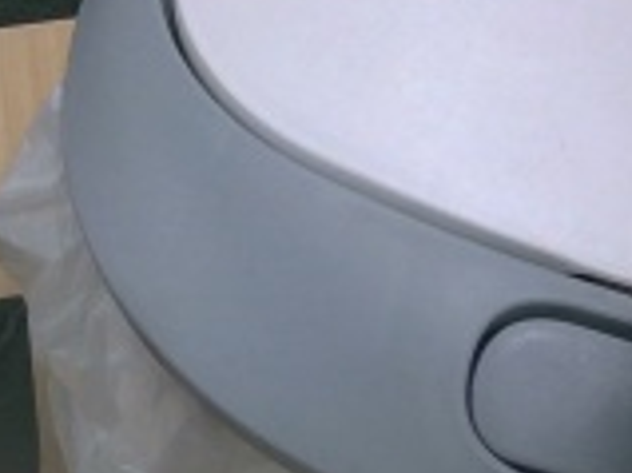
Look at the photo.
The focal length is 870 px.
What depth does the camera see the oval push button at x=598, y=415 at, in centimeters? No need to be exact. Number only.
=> 10
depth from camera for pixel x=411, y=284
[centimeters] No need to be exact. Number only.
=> 11
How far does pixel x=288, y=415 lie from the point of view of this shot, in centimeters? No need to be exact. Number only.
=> 10
